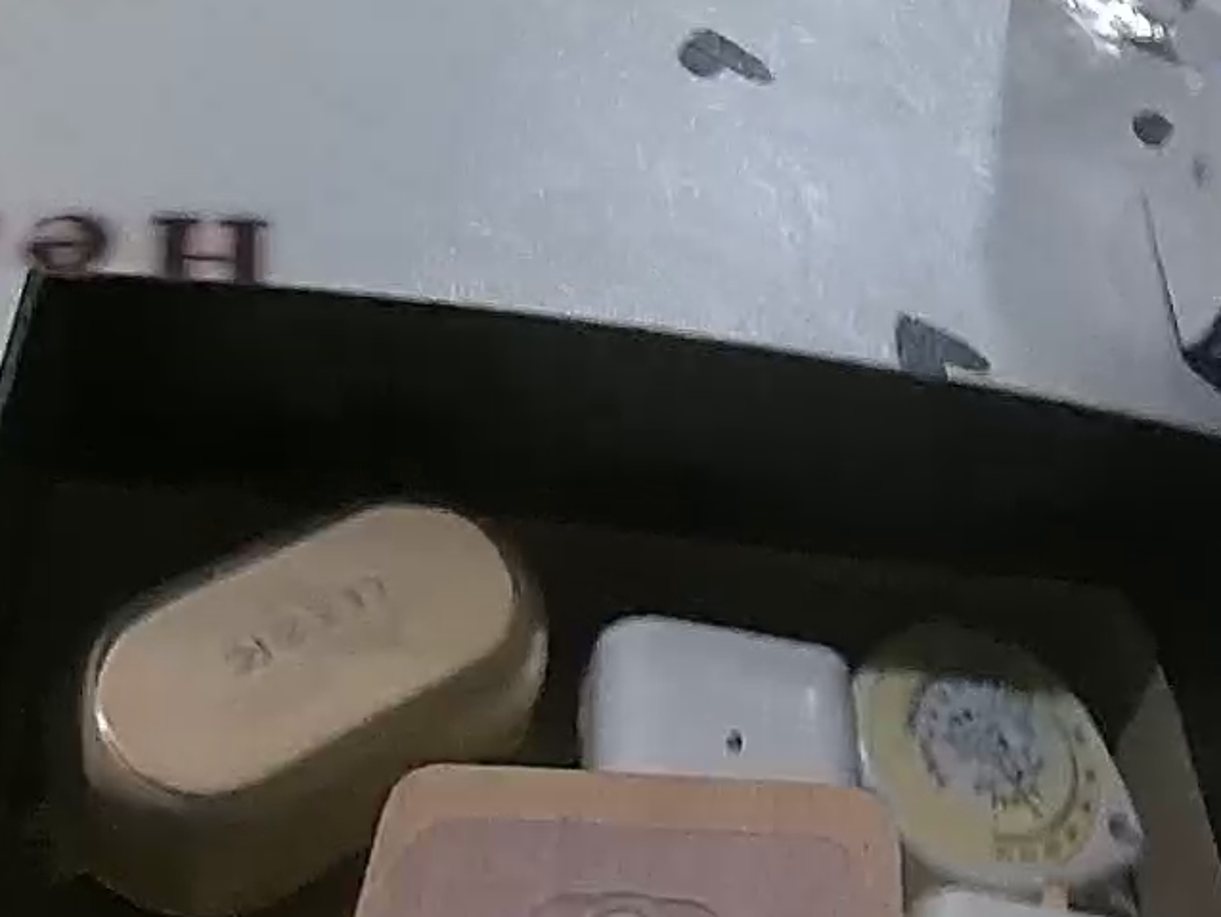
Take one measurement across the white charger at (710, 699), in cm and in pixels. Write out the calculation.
Physical size ≈ 4.1 cm
Edges: (582, 692), (851, 708)
Size in pixels = sqrt((851 - 582)^2 + (708 - 692)^2) = 269 px
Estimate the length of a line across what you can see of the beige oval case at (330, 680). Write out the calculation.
Physical size ≈ 7.4 cm
Edges: (57, 840), (525, 567)
Size in pixels = sqrt((525 - 57)^2 + (840 - 567)^2) = 542 px
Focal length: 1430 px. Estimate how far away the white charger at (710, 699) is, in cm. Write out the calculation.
Depth = focal length * physical size / size in pixels = 1430 * 4.1 / 269 = 21.8 cm
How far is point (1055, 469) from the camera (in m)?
0.222
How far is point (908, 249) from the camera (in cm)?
33.8
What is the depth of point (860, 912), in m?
0.134
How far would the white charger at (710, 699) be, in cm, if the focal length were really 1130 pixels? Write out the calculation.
Depth = focal length * physical size / size in pixels = 1130 * 4.1 / 269 = 17.2 cm
